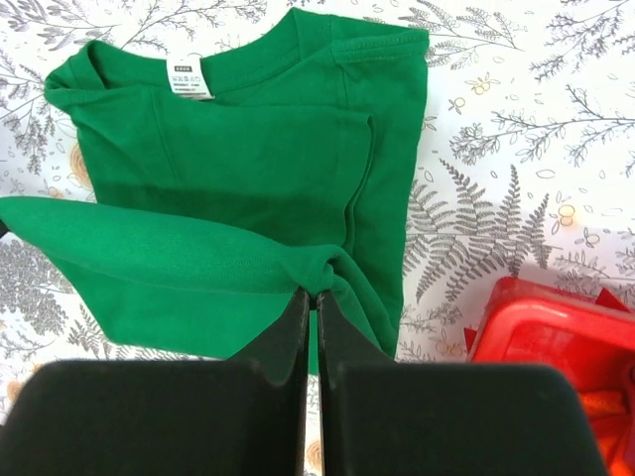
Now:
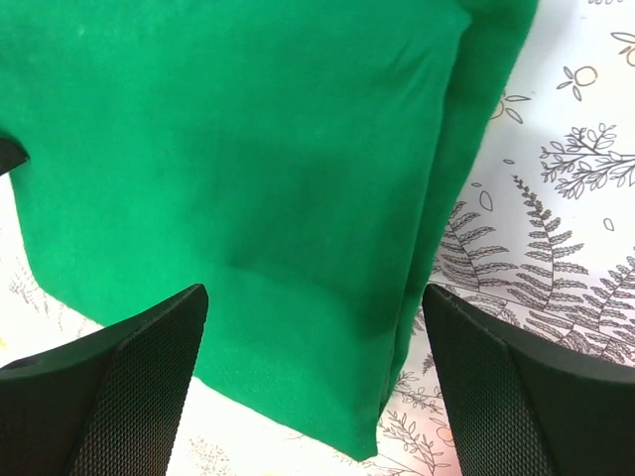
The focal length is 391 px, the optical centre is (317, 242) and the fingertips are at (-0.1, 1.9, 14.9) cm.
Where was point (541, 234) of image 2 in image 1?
[462, 188]
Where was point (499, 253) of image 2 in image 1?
[443, 205]
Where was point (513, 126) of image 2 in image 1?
[432, 132]
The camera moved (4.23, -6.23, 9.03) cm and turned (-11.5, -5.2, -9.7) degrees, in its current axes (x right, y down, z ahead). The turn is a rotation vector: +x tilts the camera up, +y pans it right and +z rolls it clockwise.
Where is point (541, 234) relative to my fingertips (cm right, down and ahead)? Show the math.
Match in image 1: (462, 188)
Lens distortion: small
Without the rotation = (462, 188) rotated by (11.5, 5.2, 9.7) degrees = (526, 132)
Disparity in y = 132 - 234 = -102 px
Pixels from centre = 132 - 242 = -110 px
Depth = (focal length * move down - pixels from centre * move ahead) / disparity = (391 * (-6.23) - (-110) * 9.03) / (-102) = (-2435.93 - (-993.3)) / (-102) = -1442.63 / (-102) = 14.1 cm
Right of the camera = (x - centre x) * depth / focal length = (541 - 317) * 14.1 / 391 = 8.1 cm
Down from the camera = (y - centre y) * depth / focal length = (234 - 242) * 14.1 / 391 = -0.3 cm
Offset = (right, down, depth) - fingertips = (8.1, -0.3, 14.1) - (-0.1, 1.9, 14.9) = (8.2, -2.2, -0.8) cm
Between the fingers? no
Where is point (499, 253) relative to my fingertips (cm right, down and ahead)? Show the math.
Match in image 1: (443, 205)
Lens distortion: small
Without the rotation = (443, 205) rotated by (11.5, 5.2, 9.7) degrees = (500, 148)
Disparity in y = 148 - 253 = -105 px
Pixels from centre = 148 - 242 = -94 px
Depth = (focal length * move down - pixels from centre * move ahead) / disparity = (391 * (-6.23) - (-94) * 9.03) / (-105) = (-2435.93 - (-848.82)) / (-105) = -1587.11 / (-105) = 15.1 cm
Right of the camera = (x - centre x) * depth / focal length = (499 - 317) * 15.1 / 391 = 7.0 cm
Down from the camera = (y - centre y) * depth / focal length = (253 - 242) * 15.1 / 391 = 0.4 cm
Offset = (right, down, depth) - fingertips = (7.0, 0.4, 15.1) - (-0.1, 1.9, 14.9) = (7.1, -1.5, 0.2) cm
Between the fingers? no
